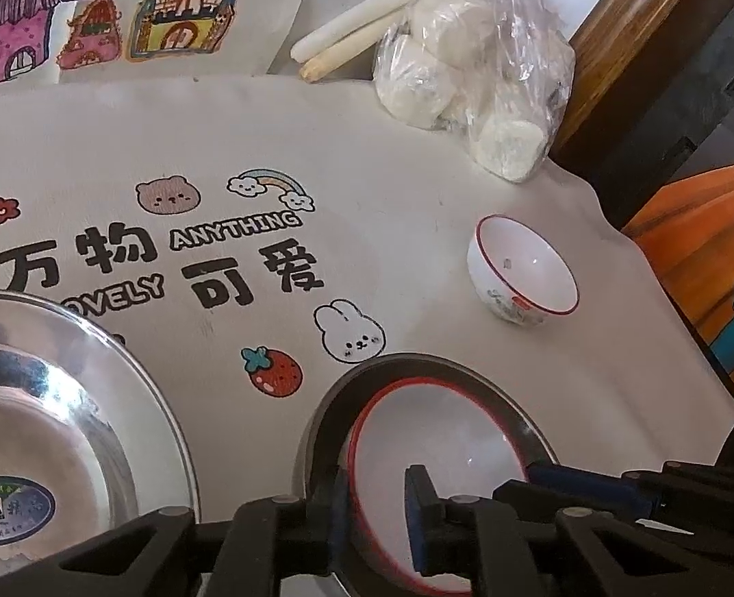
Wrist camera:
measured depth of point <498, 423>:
20.0 cm.
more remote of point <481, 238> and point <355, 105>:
Point <355, 105>.
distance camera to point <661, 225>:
73.0 cm.
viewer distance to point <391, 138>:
44.1 cm.
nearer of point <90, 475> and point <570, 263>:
Point <90, 475>.
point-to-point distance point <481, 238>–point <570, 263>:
14.1 cm.
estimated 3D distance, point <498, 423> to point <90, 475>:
16.0 cm.
